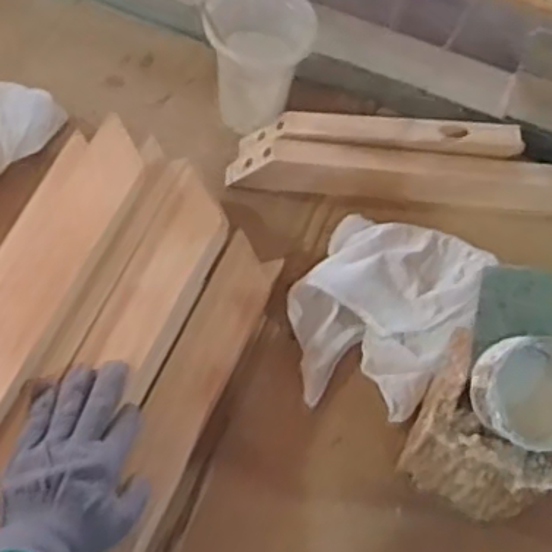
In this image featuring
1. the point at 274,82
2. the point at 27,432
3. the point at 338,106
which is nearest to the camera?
the point at 27,432

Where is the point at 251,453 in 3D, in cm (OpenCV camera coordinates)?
(-2.3, 16.3, 75.9)

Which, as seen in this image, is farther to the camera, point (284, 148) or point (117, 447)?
point (284, 148)

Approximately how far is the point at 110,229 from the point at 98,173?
2.20 inches

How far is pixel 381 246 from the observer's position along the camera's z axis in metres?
0.835

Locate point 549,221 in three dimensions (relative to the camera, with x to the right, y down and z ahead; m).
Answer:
(0.303, -0.060, 0.897)

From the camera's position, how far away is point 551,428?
0.636 m

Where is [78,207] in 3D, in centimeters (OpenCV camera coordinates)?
(-17.0, -5.9, 71.1)

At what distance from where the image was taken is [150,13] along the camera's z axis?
1.008m

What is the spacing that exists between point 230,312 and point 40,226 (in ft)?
0.616

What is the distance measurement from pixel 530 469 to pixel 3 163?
0.590 m

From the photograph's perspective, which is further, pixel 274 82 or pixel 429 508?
pixel 274 82

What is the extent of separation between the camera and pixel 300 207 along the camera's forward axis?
88.9 cm

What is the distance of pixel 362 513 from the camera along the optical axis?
742 millimetres

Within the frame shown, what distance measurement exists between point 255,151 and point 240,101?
6.1cm

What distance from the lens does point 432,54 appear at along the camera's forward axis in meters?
0.965

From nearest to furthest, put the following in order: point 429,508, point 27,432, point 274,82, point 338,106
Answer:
point 27,432 < point 429,508 < point 274,82 < point 338,106

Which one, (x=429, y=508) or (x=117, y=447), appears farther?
(x=429, y=508)

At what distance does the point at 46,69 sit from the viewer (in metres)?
0.973

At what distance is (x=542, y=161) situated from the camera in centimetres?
92.4

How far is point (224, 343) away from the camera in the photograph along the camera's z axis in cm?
75.3

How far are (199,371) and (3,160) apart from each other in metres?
0.318

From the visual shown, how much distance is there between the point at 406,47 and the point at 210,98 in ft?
0.792
